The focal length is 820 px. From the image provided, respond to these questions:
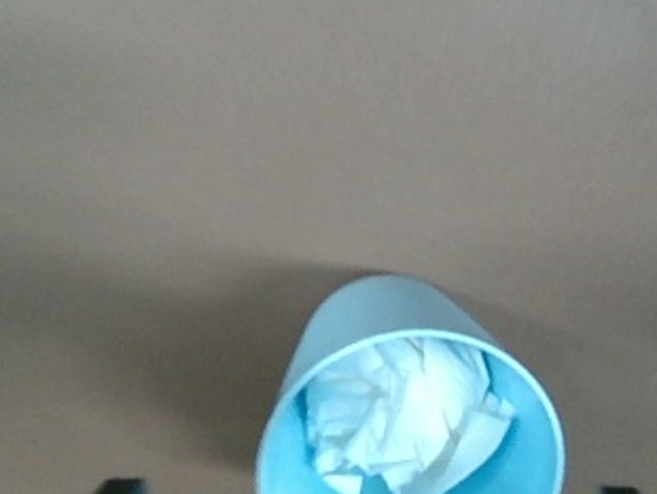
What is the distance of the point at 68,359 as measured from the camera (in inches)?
10.90

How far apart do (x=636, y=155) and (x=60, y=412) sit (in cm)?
20.7

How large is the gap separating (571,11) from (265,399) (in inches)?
6.33

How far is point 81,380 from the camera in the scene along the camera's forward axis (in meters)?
0.279

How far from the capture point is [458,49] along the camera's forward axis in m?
0.252

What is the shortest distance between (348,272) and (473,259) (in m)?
0.041

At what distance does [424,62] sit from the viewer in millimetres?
253

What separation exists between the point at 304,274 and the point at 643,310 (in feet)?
0.382

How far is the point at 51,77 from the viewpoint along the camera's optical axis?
0.833 feet

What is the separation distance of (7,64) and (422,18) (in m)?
0.124

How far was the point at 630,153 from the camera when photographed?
260 millimetres

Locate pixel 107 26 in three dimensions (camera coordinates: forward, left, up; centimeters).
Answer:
(25.0, 6.5, 6.5)

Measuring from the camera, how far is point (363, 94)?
10.07 inches

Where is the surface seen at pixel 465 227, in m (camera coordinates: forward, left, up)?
(0.267, -0.045, 0.006)

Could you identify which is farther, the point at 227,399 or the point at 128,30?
the point at 227,399

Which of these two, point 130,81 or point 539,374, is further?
point 539,374

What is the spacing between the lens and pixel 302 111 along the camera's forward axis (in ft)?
0.843

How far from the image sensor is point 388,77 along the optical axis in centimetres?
25.5

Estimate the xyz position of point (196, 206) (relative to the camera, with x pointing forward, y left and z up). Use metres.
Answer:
(0.264, 0.041, 0.013)
